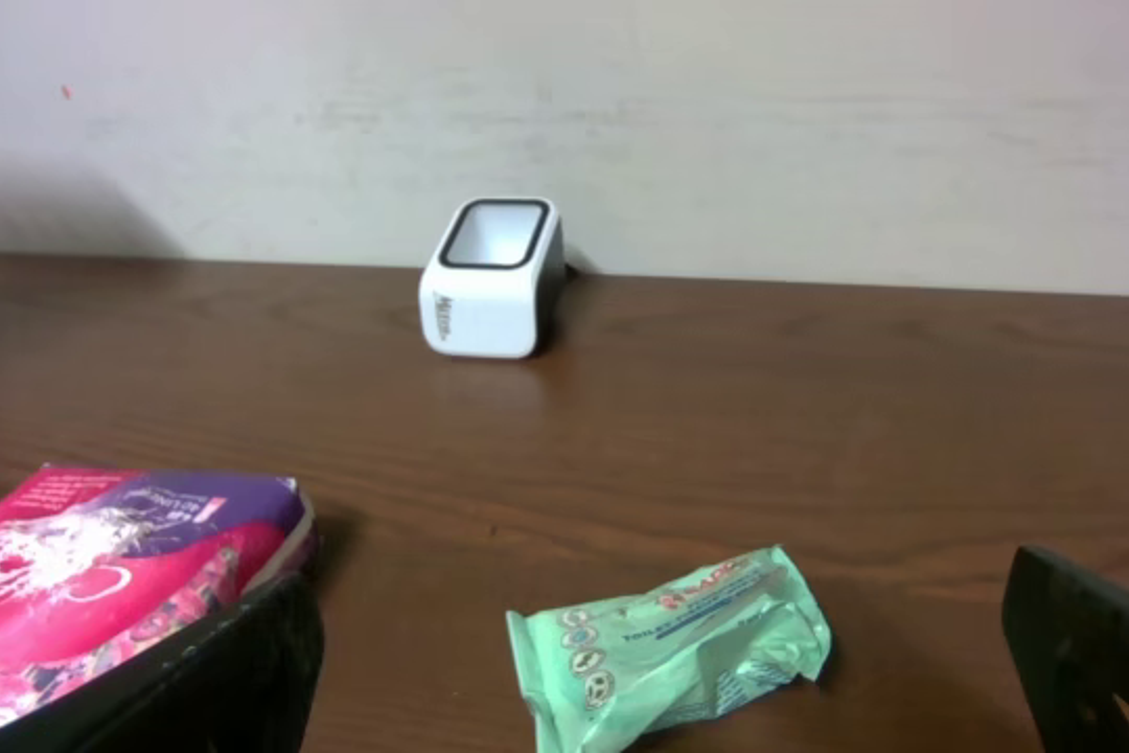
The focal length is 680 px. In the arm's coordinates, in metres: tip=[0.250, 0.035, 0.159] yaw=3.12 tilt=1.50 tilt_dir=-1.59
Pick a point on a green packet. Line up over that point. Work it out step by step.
Green packet: at (644, 662)
Where the gripper would land: below the picture
Error right in the picture ≈ -0.005 m
Error up in the picture ≈ 0.097 m
Picture right, in the arm's axes = (cos(yaw), sin(yaw)) = (cos(3.12), sin(3.12)) = (-1.000, 0.022)
Picture up, in the arm's axes = (-sin(yaw), cos(yaw)) = (-0.022, -1.000)
Move = error right · picture right + error up · picture up = -0.005 · (-1.000, 0.022) + 0.097 · (-0.022, -1.000) = (0.003, -0.097) m
Goal = tip + move = (0.250, 0.035) + (0.003, -0.097) = (0.253, -0.062) m
Distance to move = √(0.003² + (-0.097)²) = 0.097 m
Lined up before moving (within 0.02 m)? 0.097 ≥ 0.02, so no
